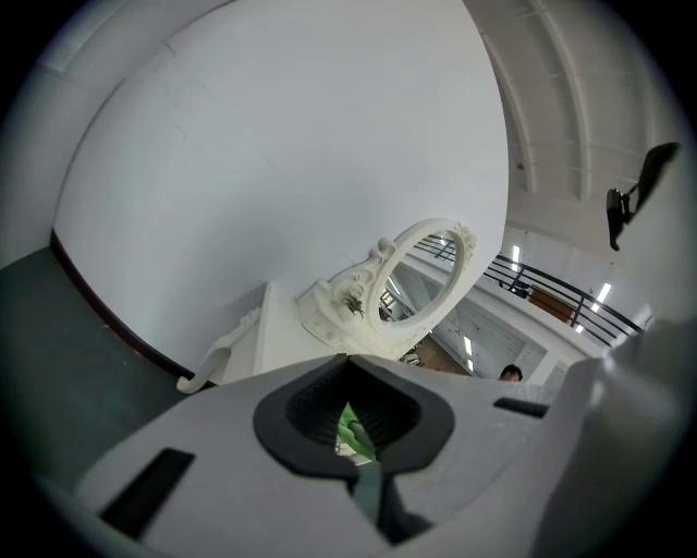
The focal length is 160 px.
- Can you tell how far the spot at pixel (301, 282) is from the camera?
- Its depth is about 0.582 meters.
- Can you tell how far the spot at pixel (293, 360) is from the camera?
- Its depth is about 0.333 meters.
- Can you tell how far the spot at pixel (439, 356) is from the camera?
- Its depth is about 5.893 meters.
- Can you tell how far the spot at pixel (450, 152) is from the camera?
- Its depth is about 0.567 meters.
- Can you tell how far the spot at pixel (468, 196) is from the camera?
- Its depth is about 0.705 meters.
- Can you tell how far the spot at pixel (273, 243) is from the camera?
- Its depth is about 0.496 meters.
